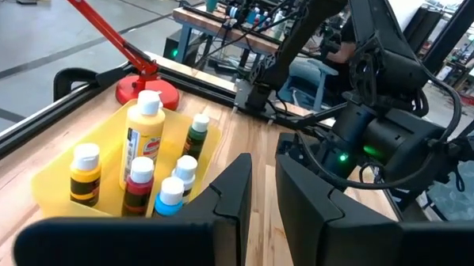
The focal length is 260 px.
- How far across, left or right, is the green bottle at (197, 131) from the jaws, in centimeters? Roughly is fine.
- 9 centimeters left.
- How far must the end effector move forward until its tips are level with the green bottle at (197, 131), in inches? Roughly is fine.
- 13 inches.
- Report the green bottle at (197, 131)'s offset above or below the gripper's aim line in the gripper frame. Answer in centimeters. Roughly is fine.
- 11 centimeters down.
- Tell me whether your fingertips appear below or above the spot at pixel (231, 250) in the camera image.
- Above.
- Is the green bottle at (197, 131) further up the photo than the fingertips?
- Yes.
